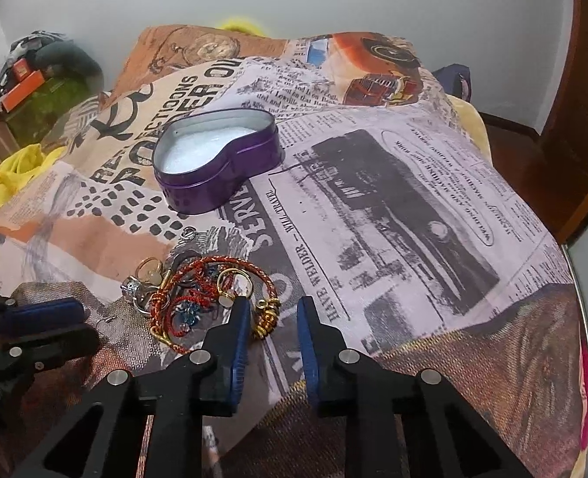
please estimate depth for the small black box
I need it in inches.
I can't tell, because I don't see any small black box.
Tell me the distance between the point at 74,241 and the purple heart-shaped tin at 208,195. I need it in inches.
4.1 inches
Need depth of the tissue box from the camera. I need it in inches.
I can't tell, because I don't see any tissue box.
